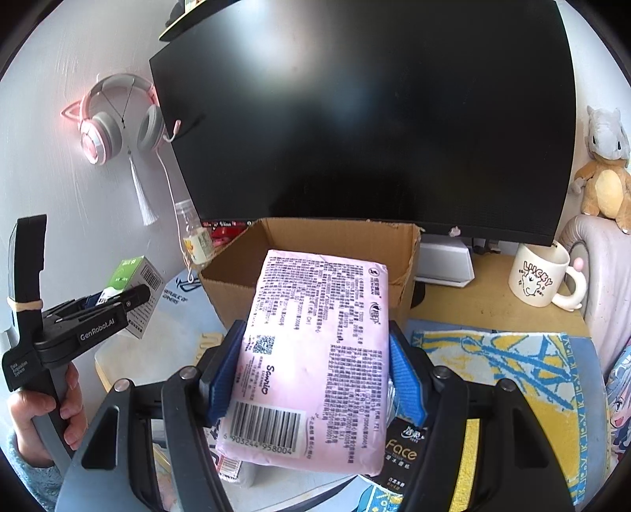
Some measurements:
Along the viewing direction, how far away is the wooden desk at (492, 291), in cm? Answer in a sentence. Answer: The wooden desk at (492, 291) sits 30.4cm from the camera.
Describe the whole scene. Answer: A gripper with blue pads holds a pink package covered in printed text in front of an open cardboard box on a cluttered desk. Behind it is a large dark screen, with pink and white headphones hanging on the wall to the left. A white mug, a plush toy and a blue and yellow patterned cloth are on the right, and a hand is visible at the left edge.
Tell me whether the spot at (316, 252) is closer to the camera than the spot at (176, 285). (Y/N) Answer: Y
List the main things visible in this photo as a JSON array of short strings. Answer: ["large dark monitor", "pink package with printed text and a barcode", "black gripper with blue pads", "open cardboard box", "pink and white headphones", "white mug", "plush toy", "blue and yellow patterned cloth", "small green and white box", "clear bottle with a white cap", "hand", "desk"]
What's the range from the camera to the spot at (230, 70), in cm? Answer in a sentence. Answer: The distance between the camera and the spot at (230, 70) comes out to 23.3cm.
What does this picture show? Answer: It shows a hand-held gripper holding a pink package over a cluttered desk with an open cardboard box and a large dark monitor behind it.
